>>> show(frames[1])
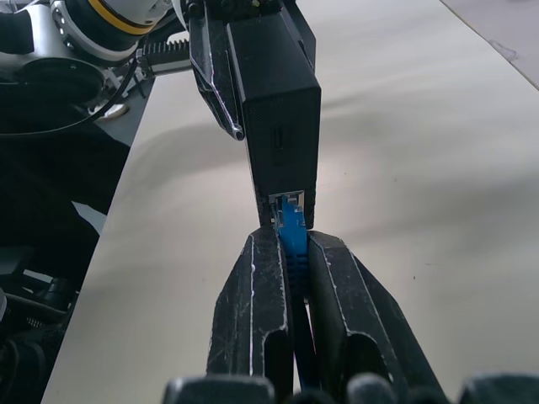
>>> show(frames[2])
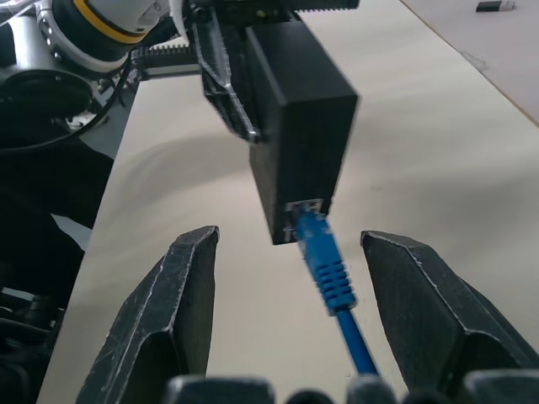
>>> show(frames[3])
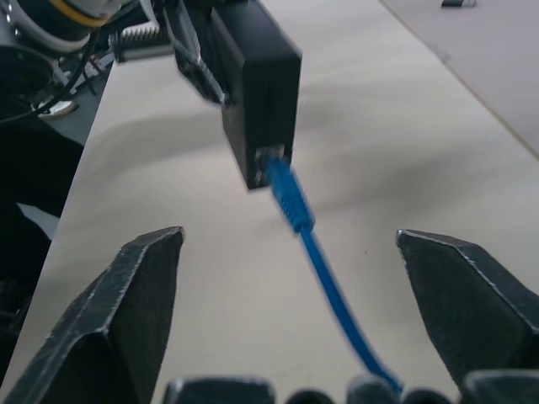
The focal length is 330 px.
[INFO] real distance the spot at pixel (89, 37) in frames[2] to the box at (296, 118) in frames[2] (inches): 8
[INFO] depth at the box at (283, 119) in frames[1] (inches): 3
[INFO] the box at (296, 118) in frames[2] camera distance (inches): 4
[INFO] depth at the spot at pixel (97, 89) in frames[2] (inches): 11
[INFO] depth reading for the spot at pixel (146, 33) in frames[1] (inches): 10
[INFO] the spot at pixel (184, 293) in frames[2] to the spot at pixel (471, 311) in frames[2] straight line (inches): 2
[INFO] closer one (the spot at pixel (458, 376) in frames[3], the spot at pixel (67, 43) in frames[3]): spot at pixel (458, 376) in frames[3]
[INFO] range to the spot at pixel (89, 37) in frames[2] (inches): 9
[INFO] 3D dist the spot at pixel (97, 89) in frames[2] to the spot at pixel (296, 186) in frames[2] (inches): 10
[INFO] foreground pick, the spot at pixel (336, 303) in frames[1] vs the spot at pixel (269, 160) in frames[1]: spot at pixel (336, 303) in frames[1]
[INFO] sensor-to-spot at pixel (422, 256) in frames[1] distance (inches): 8
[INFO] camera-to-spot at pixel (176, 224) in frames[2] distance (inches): 12
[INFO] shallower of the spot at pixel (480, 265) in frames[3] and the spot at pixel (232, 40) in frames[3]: spot at pixel (480, 265) in frames[3]
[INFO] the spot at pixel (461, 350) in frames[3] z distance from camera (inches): 3
